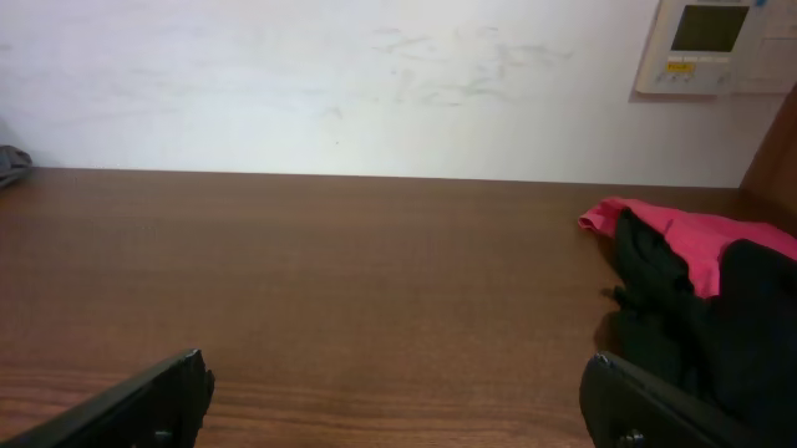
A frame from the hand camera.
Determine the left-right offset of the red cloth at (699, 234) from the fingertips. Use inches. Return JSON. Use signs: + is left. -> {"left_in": -11.8}
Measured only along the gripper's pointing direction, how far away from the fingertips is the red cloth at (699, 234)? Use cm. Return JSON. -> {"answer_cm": 28.7}
